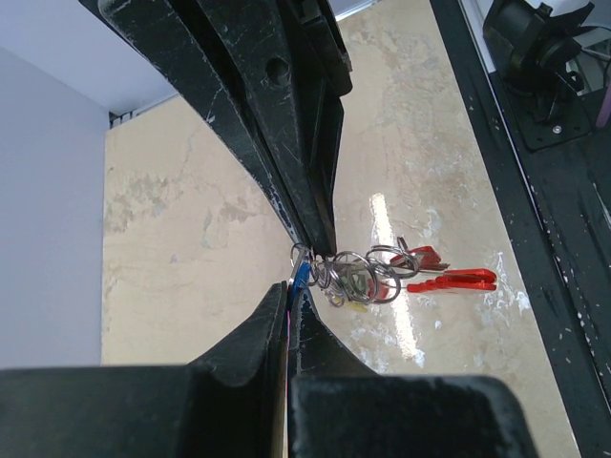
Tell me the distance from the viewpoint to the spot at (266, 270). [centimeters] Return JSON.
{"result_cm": 58.0}
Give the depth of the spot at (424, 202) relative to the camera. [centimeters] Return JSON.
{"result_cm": 50.8}
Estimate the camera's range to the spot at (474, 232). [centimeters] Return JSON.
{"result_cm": 47.4}
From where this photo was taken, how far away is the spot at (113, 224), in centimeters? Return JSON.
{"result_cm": 74.4}
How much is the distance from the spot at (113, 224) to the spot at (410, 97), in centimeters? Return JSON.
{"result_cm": 60.9}
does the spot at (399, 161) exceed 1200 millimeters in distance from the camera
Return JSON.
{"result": false}
